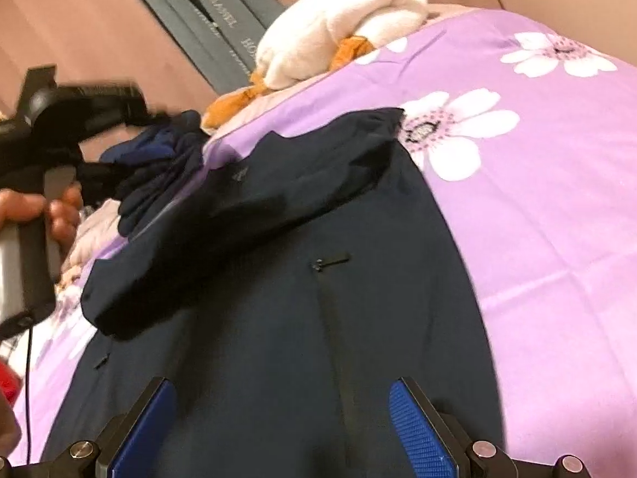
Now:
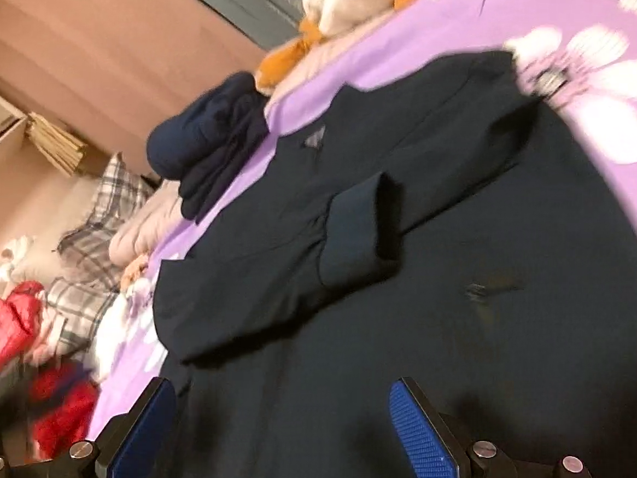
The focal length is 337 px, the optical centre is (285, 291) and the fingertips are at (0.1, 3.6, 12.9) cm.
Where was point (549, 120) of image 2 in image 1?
[399, 155]
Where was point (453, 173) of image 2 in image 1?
[321, 194]
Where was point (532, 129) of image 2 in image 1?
[388, 164]
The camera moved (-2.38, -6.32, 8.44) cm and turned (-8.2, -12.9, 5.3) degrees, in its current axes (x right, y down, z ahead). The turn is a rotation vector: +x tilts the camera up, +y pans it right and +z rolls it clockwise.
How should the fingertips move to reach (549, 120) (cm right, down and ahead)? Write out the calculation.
In image 1: (399, 155)
Lens distortion: too large to triangulate
Depth by eye ≈ 14.2 cm
Right of the camera ≈ 16.7 cm
Down from the camera ≈ -10.9 cm
From the fingertips = (right, down, depth) − fingertips = (16.7, -10.9, 14.2) − (0.1, 3.6, 12.9) = (16.6, -14.5, 1.3) cm
Between the fingers? no
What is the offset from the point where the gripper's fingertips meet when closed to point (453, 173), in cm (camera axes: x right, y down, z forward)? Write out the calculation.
In image 1: (321, 194)
Lens distortion: too large to triangulate
Depth by eye ≈ 20.4 cm
Right of the camera ≈ 11.8 cm
Down from the camera ≈ -8.3 cm
From the fingertips = (right, down, depth) − fingertips = (11.8, -8.3, 20.4) − (0.1, 3.6, 12.9) = (11.7, -11.9, 7.5) cm
Between the fingers? no
